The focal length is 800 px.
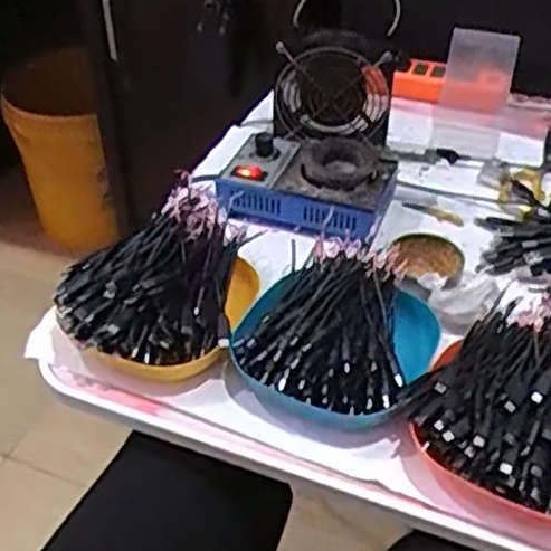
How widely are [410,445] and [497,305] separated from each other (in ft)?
0.438

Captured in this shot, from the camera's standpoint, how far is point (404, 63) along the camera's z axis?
0.923 metres

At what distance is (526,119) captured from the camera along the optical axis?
0.891 metres

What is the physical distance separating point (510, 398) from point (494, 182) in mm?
321

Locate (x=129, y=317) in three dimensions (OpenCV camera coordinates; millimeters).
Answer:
(-102, 30, 564)

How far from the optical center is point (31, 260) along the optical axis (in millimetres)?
1461

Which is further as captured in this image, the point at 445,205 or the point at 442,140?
the point at 442,140

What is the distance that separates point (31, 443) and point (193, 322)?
724mm

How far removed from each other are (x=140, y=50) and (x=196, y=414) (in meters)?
0.757

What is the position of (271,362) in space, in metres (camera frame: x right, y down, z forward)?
(-0.003, 0.061, 0.561)

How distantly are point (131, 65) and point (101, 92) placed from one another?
7.4cm

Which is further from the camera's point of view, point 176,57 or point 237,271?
point 176,57

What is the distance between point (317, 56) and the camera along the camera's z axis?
2.567 ft

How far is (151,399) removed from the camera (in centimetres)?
57.6

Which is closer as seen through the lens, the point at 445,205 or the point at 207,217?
the point at 207,217

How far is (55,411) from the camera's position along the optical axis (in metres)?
1.209

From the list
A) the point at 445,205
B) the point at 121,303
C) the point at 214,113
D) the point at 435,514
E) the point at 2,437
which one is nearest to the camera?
the point at 435,514

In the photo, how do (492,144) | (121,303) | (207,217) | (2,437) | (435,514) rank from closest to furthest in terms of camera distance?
(435,514) → (121,303) → (207,217) → (492,144) → (2,437)

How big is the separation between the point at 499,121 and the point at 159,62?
56.0cm

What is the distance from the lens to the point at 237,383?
59.0cm

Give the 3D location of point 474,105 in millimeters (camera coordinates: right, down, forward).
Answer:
(227, -194, 900)

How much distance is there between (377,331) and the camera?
0.568 metres

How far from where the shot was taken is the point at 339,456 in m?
0.551
